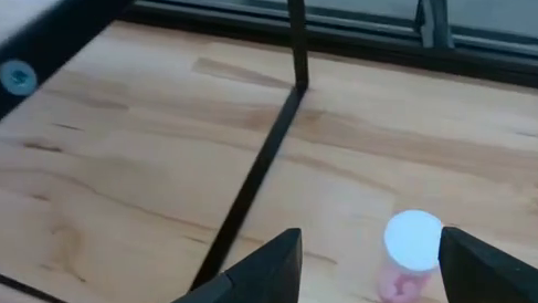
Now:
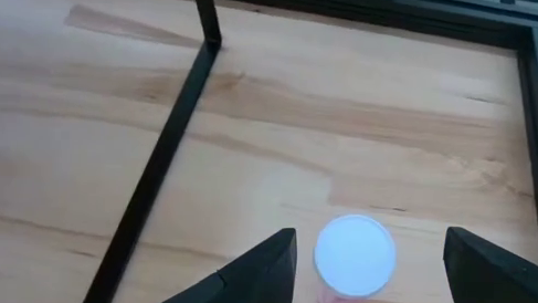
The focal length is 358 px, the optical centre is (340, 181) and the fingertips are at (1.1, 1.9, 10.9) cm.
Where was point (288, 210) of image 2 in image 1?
[357, 220]
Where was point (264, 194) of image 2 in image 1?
[338, 205]
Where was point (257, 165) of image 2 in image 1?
[333, 182]
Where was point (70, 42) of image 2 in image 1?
[194, 84]
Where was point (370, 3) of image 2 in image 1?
[434, 54]
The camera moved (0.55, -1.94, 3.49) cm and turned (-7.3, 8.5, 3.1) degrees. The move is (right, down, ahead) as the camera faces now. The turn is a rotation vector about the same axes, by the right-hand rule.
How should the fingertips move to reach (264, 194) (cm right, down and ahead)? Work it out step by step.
Same point in image 1: (338, 205)
Lens distortion: small
Corrected for the turn = (338, 205) rotated by (7.3, -8.5, -3.1) degrees = (284, 161)
Disparity in y = 161 - 194 = -33 px
Pixels from centre = 161 - 181 = -20 px
Depth = (focal length * move down - pixels from centre * move ahead) / disparity = (358 * (-1.94) - (-20) * 3.49) / (-33) = (-694.52 - (-69.8)) / (-33) = -624.72 / (-33) = 18.9 cm
Right of the camera = (x - centre x) * depth / focal length = (264 - 340) * 18.9 / 358 = -4.0 cm
Down from the camera = (y - centre y) * depth / focal length = (194 - 181) * 18.9 / 358 = 0.7 cm
From the fingertips = (right, down, depth) - fingertips = (-4.0, 0.7, 18.9) - (1.1, 1.9, 10.9) = (-5.1, -1.2, 8.0) cm
Between the fingers? no
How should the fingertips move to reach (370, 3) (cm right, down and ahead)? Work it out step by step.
Same point in image 1: (434, 54)
Lens distortion: small
Corrected for the turn = (434, 54) rotated by (7.3, -8.5, -3.1) degrees = (374, 0)
Disparity in x = 374 - 370 = 4 px, too small to triangulate
Estimated depth ≈ 24.0 cm
Right of the camera = (x - centre x) * depth / focal length = (370 - 340) * 24.0 / 358 = 2.0 cm
Down from the camera = (y - centre y) * depth / focal length = (3 - 181) * 24.0 / 358 = -11.9 cm
From the fingertips = (right, down, depth) - fingertips = (2.0, -11.9, 24.0) - (1.1, 1.9, 10.9) = (0.9, -13.8, 13.1) cm
Between the fingers? no
